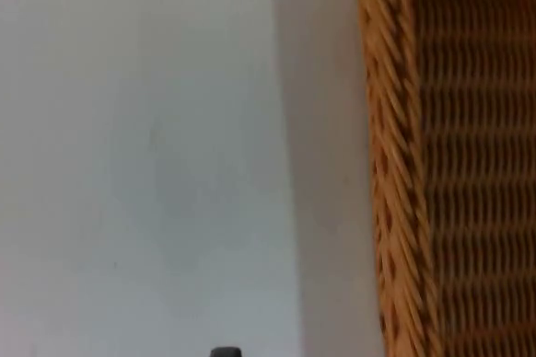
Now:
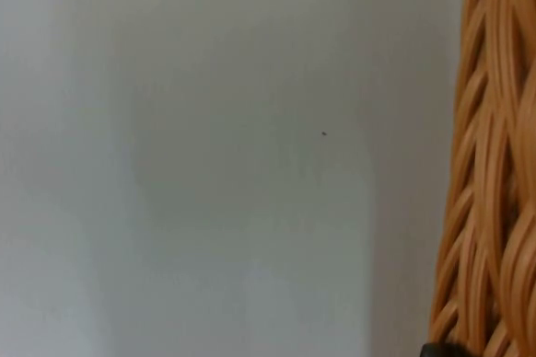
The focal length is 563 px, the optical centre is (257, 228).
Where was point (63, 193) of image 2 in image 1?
out of view
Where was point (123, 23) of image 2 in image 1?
out of view
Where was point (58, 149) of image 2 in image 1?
out of view
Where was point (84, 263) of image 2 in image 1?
out of view
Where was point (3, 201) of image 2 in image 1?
out of view
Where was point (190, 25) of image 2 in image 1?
out of view
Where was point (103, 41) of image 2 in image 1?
out of view
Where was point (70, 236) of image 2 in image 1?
out of view
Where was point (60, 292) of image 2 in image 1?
out of view
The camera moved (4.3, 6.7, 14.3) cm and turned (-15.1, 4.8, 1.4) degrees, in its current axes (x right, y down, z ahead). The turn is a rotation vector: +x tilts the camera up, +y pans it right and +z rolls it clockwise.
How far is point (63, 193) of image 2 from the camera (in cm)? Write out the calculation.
Match in image 1: out of view, so can't triangulate
Depth ≈ 16.5 cm
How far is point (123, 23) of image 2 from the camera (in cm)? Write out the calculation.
Match in image 1: out of view, so can't triangulate
Depth ≈ 16.2 cm
